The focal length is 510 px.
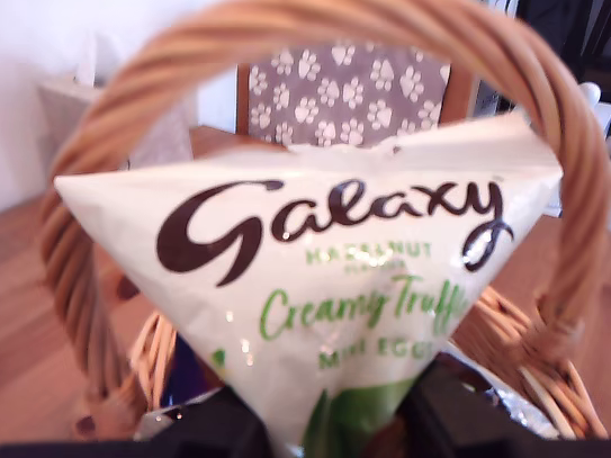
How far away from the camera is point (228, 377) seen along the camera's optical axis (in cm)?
9.4

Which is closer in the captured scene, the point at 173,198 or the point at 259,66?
the point at 173,198

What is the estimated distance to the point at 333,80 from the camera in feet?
2.020

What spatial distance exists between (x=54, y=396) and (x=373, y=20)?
33.9 centimetres

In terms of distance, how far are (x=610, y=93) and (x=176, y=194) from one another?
2963mm

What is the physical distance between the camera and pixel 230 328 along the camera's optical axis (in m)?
0.094

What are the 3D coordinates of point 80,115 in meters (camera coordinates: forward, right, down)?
(0.495, -0.214, -0.108)

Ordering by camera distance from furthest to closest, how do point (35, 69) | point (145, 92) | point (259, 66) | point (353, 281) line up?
point (259, 66) > point (35, 69) > point (145, 92) > point (353, 281)

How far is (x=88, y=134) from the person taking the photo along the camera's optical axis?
12.2cm

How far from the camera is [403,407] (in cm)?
9.8

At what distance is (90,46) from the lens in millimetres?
506

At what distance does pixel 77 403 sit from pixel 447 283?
1.049 feet

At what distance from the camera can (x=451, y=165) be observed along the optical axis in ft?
0.342

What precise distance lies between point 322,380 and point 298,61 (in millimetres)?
590

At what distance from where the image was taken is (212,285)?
0.095 metres

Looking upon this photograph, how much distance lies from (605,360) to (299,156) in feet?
1.107

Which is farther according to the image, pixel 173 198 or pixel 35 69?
pixel 35 69

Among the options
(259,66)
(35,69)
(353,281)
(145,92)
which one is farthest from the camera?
(259,66)

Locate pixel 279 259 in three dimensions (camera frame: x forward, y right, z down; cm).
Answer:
(9.3, -0.5, 0.6)

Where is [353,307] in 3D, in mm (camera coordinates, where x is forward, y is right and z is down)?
(93, 9, 14)

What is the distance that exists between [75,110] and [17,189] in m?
0.136

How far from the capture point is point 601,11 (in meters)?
2.354

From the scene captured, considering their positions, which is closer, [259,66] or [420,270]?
[420,270]
